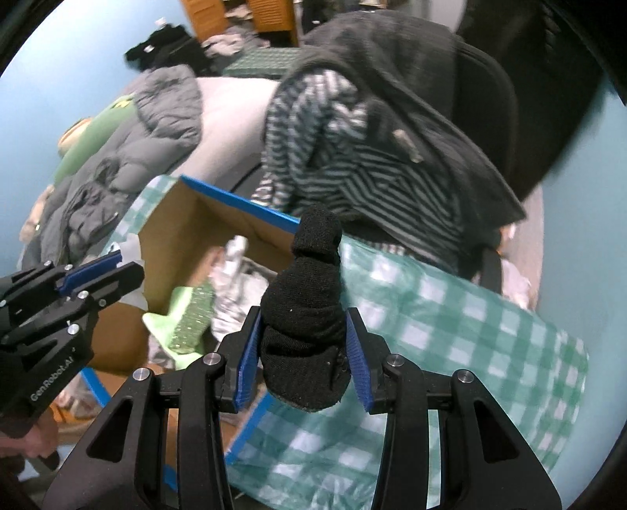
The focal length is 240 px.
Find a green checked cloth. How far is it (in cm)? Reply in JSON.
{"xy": [292, 459], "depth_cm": 22.0}
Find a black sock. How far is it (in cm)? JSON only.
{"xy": [303, 342], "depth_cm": 10.2}
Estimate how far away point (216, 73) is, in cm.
144.5
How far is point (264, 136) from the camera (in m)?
0.442
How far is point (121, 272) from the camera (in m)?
0.120
